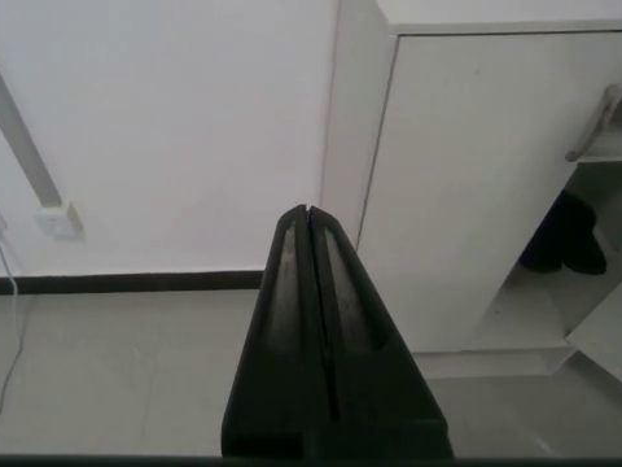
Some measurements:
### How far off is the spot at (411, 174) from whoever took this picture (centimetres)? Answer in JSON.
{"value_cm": 47.3}

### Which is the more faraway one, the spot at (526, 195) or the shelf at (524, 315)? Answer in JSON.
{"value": "shelf at (524, 315)"}

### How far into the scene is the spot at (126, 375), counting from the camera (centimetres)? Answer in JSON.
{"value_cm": 85.0}

